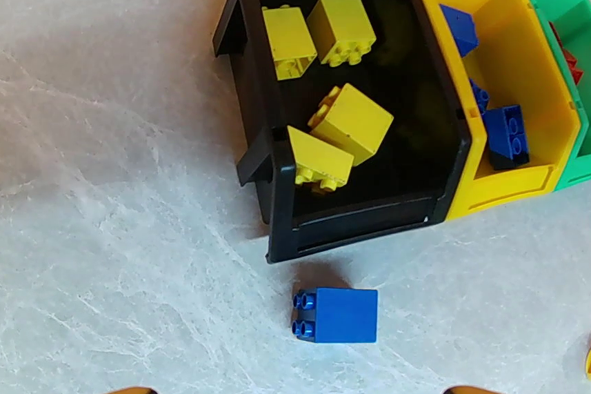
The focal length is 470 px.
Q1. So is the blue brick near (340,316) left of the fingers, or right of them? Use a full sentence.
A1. For alignment with the blue brick near (340,316), the direction of travel is right.

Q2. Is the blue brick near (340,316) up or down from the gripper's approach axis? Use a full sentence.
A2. In the tool frame, pointing straight at the blue brick near (340,316) requires the gripper to move down.

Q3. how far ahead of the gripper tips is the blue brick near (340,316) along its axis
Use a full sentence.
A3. Along the gripper's pointing direction, the blue brick near (340,316) lies ahead of the fingertips by 4.9 inches.

